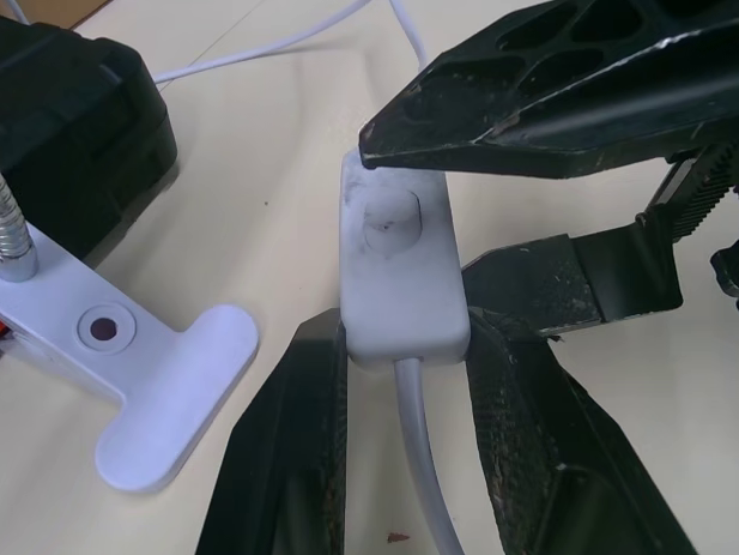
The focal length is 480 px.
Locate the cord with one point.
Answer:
(424, 470)

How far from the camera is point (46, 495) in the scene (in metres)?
0.163

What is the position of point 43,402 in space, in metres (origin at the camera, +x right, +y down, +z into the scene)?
(-0.130, 0.050, 0.186)

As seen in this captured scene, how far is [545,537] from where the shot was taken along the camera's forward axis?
62 mm

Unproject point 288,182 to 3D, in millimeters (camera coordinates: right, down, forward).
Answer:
(-45, -53, 263)

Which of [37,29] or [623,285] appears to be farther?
[37,29]

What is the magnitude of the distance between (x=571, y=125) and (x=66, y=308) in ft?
0.547

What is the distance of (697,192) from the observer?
0.388 feet

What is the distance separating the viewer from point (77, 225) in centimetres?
21.1

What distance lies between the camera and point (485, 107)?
0.073m

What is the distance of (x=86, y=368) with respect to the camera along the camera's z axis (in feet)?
0.520

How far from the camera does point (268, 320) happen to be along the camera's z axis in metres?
0.207

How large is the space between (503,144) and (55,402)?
0.650 feet

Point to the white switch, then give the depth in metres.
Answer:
(397, 272), 0.092 metres

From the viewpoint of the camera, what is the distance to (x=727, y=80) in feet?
0.206

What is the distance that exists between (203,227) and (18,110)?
8.9cm

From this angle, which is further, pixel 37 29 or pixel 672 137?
pixel 37 29

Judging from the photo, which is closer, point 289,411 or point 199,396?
point 289,411

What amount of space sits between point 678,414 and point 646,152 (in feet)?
0.493
